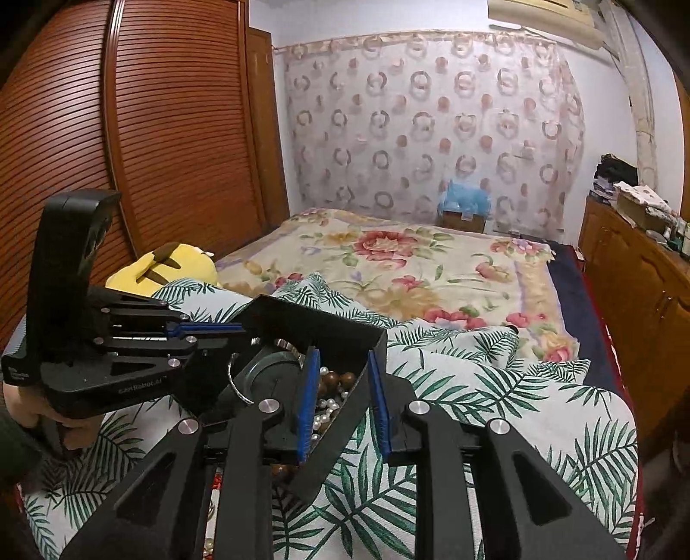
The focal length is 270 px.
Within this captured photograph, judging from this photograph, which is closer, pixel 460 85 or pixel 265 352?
pixel 265 352

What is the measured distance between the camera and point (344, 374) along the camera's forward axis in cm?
20.5

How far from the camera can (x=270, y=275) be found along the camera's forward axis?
0.928m

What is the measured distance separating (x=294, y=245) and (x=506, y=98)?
5.617 ft

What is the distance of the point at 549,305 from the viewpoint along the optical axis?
0.682 metres

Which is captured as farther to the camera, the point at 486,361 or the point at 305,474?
the point at 486,361

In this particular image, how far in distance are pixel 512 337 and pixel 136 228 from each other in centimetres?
115.6

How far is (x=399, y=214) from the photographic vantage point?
1.996 meters

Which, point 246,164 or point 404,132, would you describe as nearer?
point 246,164

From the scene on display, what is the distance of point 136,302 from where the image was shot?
156 millimetres

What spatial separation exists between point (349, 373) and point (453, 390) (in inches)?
3.46

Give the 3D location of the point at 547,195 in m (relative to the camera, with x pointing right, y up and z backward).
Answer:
(1.433, 0.671, -1.373)

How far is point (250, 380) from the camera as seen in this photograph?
0.219 meters

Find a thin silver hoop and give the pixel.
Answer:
(232,384)

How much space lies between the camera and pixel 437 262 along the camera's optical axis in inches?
38.41

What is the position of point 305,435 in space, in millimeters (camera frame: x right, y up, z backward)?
(-12, -44, -72)

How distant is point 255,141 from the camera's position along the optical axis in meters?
1.128

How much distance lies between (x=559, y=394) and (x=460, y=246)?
993mm
